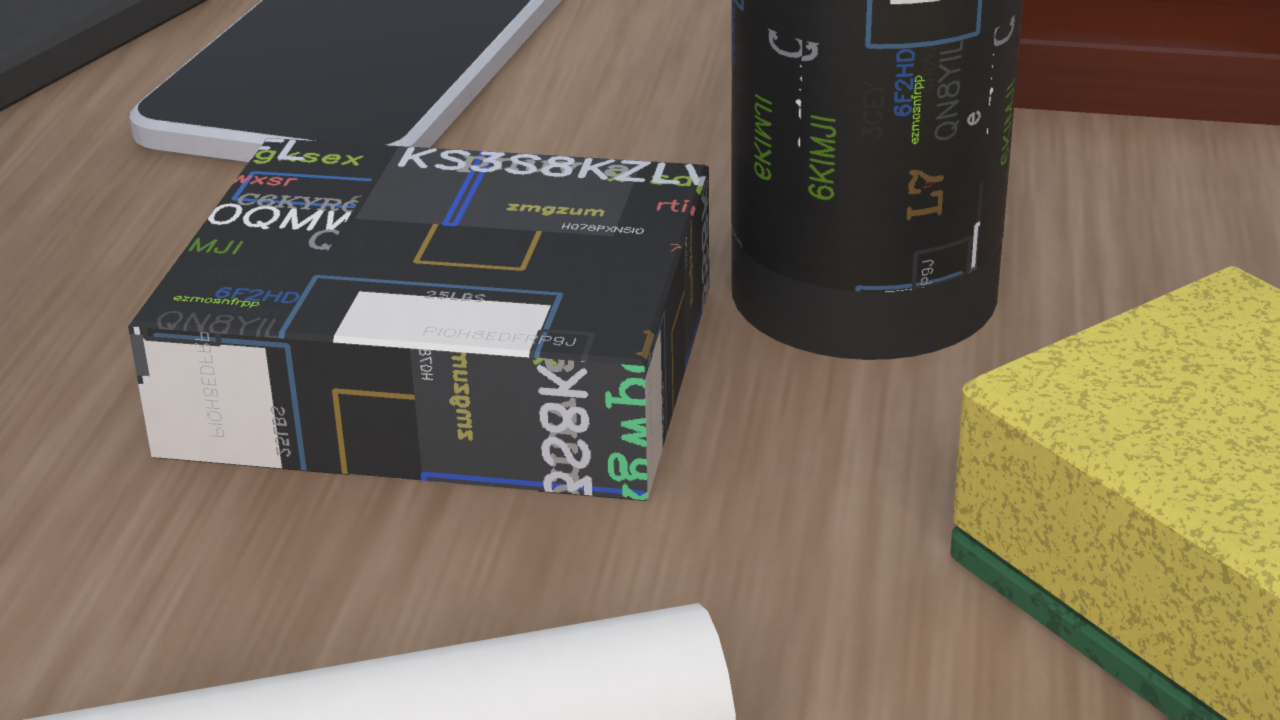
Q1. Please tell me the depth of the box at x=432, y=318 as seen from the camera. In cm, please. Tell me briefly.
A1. The box at x=432, y=318 sits about 35.0 centimetres away.

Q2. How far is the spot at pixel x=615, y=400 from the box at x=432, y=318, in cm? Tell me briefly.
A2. Best guess: 3.5 centimetres.

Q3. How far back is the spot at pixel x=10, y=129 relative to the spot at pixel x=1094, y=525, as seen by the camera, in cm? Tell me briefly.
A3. Just about 17.9 centimetres.

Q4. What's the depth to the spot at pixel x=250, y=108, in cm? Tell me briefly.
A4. Close to 46.9 centimetres.

